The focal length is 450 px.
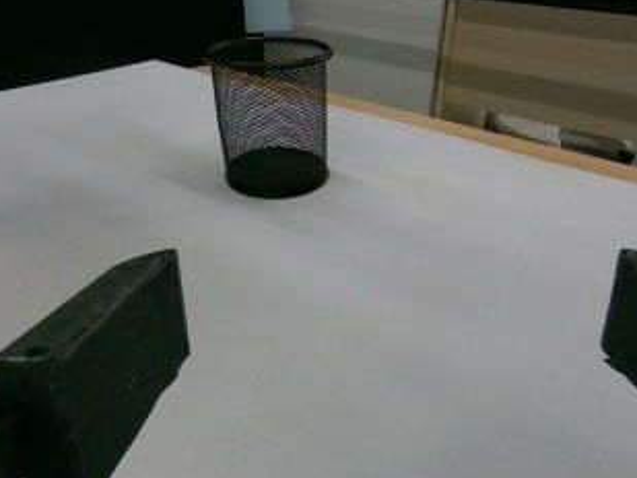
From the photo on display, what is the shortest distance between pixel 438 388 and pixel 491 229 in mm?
145

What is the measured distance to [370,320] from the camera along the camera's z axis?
23.2cm

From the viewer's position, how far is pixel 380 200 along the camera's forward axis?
33.6cm

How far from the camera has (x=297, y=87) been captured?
0.986 feet

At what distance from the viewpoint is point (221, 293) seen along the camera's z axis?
25.1 cm

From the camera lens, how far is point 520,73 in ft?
4.337

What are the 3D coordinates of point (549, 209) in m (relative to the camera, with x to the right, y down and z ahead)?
(0.174, -0.023, 0.325)

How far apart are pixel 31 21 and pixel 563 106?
1368 millimetres

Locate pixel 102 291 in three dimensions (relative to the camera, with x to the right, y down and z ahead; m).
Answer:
(-0.034, 0.008, 0.074)

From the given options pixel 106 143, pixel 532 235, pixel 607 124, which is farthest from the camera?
pixel 607 124

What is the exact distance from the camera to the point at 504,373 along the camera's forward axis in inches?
7.92

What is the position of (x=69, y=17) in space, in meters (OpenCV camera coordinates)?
(-0.544, -0.487, 1.019)

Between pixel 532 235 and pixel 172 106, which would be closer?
pixel 532 235

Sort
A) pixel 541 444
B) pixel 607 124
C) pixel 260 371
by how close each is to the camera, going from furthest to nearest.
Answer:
1. pixel 607 124
2. pixel 260 371
3. pixel 541 444

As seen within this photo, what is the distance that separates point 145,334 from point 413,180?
1.026 ft

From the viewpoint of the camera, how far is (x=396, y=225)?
12.07 inches

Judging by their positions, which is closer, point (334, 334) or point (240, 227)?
point (334, 334)

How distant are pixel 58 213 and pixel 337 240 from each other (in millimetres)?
193

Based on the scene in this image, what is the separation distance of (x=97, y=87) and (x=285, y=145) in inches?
14.61

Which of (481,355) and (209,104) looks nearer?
(481,355)

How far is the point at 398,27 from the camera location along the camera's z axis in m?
1.455

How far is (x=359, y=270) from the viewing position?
10.46 inches

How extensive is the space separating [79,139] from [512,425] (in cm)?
42.9
